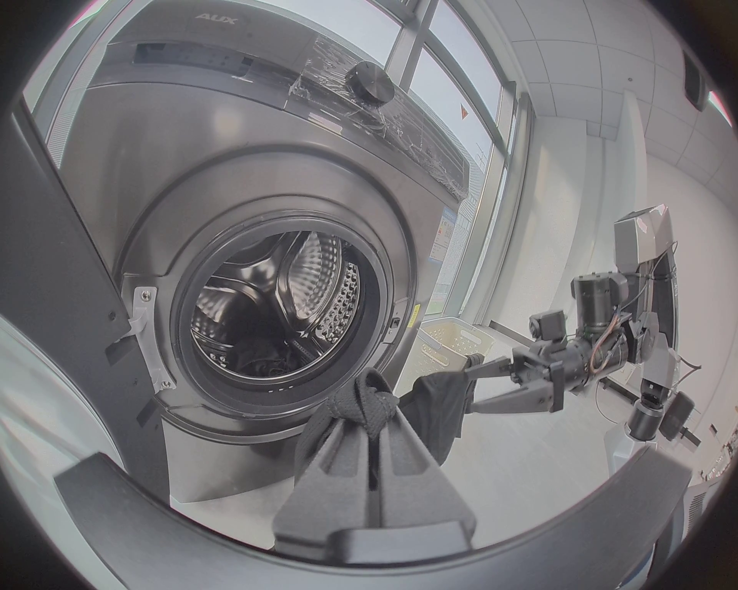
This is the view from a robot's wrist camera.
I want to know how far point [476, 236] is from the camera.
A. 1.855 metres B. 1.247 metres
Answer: A
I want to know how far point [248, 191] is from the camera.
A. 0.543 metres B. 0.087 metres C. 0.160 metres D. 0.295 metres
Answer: C
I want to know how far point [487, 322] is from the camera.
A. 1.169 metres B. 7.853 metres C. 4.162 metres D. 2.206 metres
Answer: D
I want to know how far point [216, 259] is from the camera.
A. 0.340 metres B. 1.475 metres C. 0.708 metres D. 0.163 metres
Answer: D
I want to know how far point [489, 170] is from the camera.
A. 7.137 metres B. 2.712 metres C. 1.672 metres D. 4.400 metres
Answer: C
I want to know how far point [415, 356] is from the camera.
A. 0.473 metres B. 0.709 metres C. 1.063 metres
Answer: B
